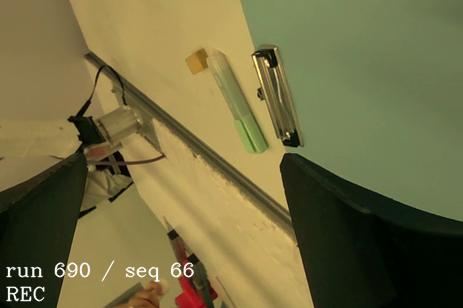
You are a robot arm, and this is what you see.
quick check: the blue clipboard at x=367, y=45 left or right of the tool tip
Right
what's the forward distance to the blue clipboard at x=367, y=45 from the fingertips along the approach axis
About 8.7 cm
